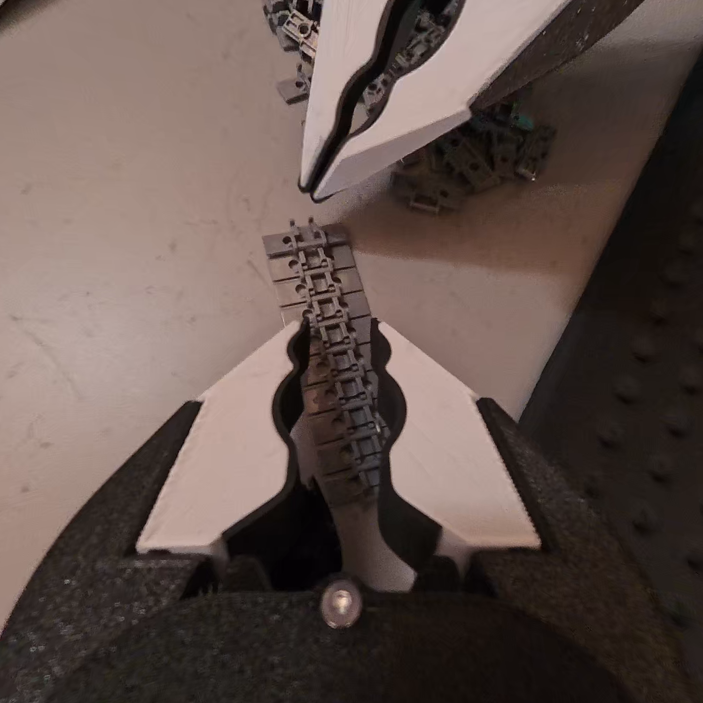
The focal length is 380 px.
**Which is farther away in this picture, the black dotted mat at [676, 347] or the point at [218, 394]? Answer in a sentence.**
The more distant is the black dotted mat at [676, 347].

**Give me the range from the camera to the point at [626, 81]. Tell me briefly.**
9.4 inches from the camera.

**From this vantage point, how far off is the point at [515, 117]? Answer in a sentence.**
I'd estimate 8.2 inches.

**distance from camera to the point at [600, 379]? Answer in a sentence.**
The depth is 6.3 inches.

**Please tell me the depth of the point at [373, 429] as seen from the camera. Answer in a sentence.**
The point at [373, 429] sits about 6.2 inches away.

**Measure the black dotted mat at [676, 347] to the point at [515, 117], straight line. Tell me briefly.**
Estimated: 5.6 inches.

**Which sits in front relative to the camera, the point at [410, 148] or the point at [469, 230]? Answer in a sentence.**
It looks like the point at [410, 148] is nearer.

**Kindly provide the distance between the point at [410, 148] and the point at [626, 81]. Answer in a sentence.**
My estimate is 8.1 inches.

